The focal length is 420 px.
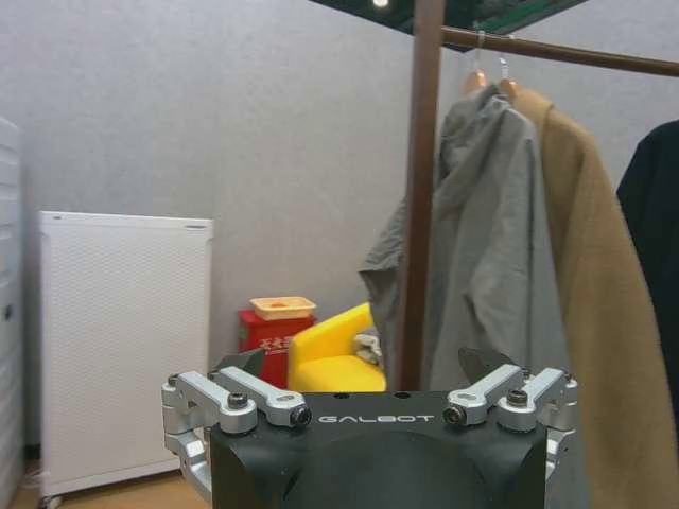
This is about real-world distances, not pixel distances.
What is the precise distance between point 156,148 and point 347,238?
107.7cm

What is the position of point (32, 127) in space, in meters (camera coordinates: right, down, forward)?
(-1.234, -0.527, 1.655)

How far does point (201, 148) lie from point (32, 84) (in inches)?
26.38

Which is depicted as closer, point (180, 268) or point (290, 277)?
point (180, 268)

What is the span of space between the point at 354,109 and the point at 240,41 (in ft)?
2.225

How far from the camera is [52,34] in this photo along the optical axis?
1650 millimetres

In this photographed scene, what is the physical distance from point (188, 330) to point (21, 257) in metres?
0.697

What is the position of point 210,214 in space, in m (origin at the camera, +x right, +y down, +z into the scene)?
(-0.631, -0.217, 2.019)

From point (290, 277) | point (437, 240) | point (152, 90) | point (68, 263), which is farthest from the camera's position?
point (290, 277)

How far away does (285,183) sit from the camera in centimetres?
218.0

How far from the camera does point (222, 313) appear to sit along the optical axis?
2.100 meters

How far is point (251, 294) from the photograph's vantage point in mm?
2166

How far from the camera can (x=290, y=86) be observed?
6.968ft

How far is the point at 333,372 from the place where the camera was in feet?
6.144

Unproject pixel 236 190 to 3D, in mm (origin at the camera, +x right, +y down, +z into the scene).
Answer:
(-520, -343, 2067)

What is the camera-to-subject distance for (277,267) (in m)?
2.219

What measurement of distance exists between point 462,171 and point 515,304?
20.4 cm

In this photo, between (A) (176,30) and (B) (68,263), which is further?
(A) (176,30)

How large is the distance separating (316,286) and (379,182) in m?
0.704

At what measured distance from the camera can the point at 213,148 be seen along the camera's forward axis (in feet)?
6.528

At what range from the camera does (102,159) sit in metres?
1.783

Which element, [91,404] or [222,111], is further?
[222,111]

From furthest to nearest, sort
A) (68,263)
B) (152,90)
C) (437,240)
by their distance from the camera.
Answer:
(152,90) > (68,263) > (437,240)
